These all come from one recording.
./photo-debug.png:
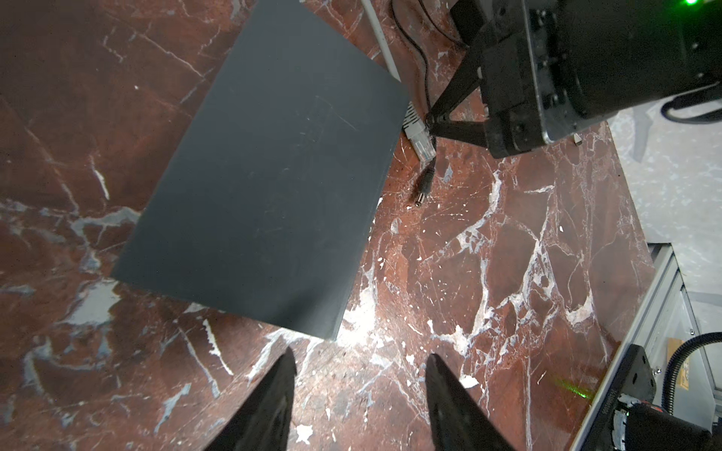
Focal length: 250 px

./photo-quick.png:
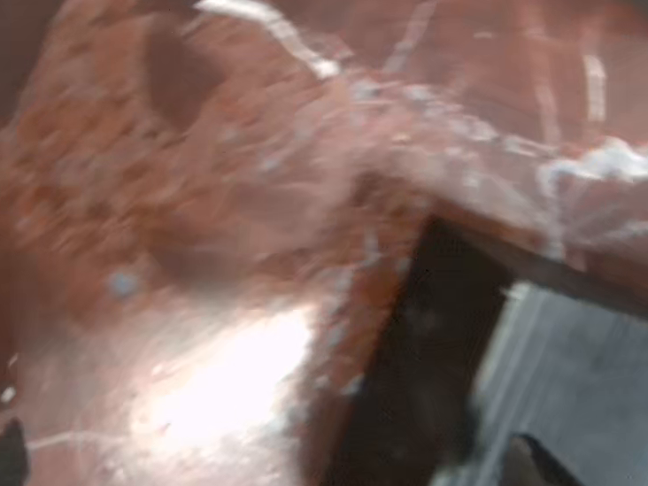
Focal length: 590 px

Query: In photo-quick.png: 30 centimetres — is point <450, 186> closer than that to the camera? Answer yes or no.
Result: yes
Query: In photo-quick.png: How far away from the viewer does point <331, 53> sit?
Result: about 11 centimetres
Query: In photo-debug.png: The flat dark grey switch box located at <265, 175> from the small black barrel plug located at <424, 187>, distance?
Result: about 13 centimetres
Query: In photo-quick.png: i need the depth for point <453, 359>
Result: about 11 centimetres
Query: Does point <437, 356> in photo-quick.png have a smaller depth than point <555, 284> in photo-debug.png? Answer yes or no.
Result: yes
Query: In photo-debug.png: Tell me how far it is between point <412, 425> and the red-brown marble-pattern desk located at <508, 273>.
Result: about 15 centimetres
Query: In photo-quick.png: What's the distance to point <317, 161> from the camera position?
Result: about 11 centimetres
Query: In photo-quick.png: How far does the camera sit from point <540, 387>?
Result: about 11 centimetres
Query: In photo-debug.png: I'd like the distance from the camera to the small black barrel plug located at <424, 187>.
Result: about 21 centimetres
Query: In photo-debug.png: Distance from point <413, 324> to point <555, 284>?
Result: about 19 centimetres
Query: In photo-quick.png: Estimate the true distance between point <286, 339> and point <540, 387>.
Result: about 5 centimetres
